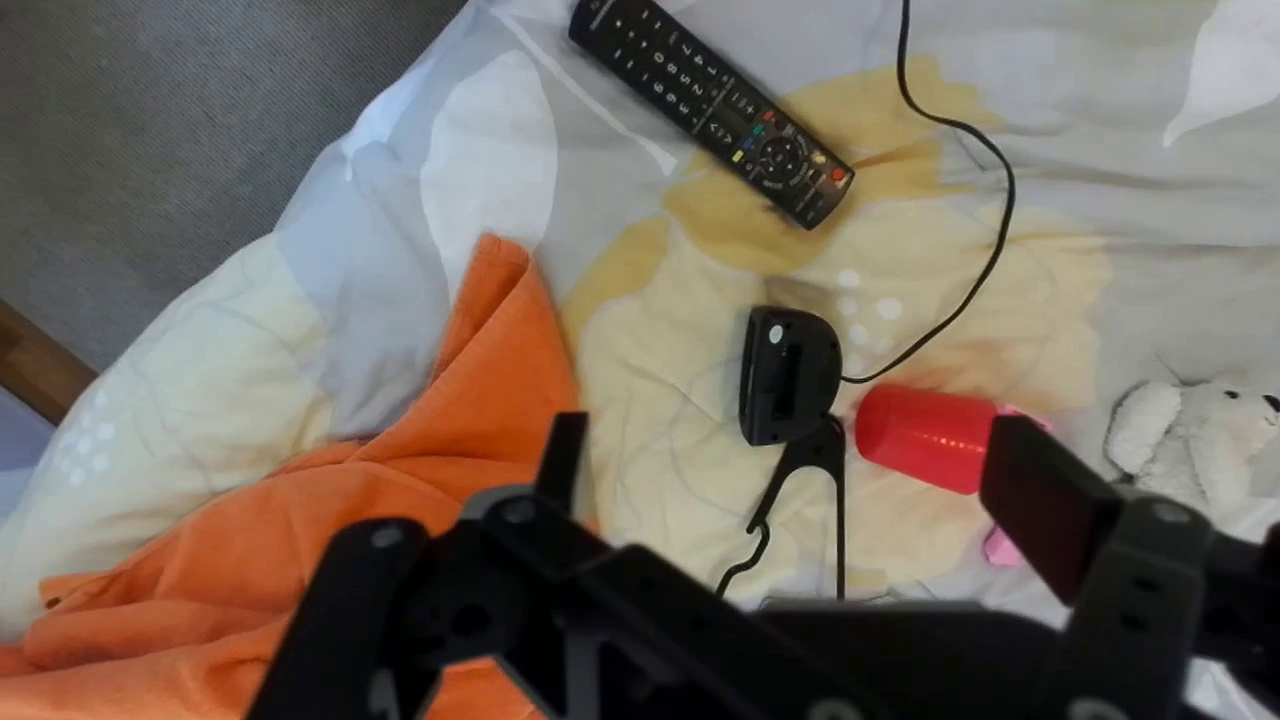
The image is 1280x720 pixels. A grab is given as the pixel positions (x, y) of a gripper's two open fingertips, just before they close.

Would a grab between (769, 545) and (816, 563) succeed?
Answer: No

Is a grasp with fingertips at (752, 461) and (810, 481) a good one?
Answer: No

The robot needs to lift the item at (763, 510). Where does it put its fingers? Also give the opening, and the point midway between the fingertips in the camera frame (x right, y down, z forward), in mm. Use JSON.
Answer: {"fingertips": [[737, 509], [786, 527]], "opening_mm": 45, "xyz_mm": [94, 124, 587]}

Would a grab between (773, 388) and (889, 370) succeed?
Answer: No

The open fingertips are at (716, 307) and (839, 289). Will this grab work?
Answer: No

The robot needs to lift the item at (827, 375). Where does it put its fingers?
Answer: [[728, 366], [846, 372]]

